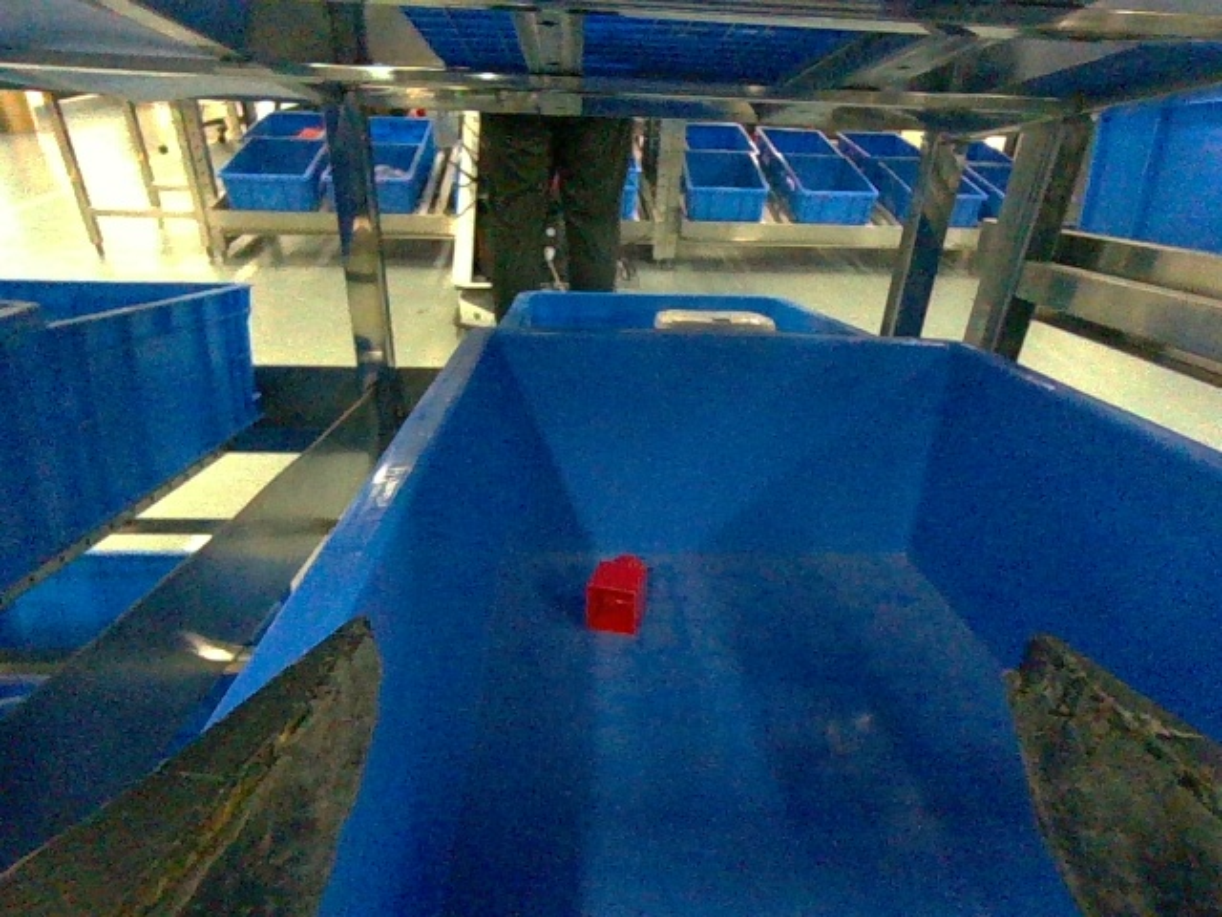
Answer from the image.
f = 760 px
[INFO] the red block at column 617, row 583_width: 36 millimeters
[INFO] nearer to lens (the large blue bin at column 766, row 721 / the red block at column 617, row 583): The large blue bin
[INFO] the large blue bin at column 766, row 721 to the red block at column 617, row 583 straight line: 124 millimeters
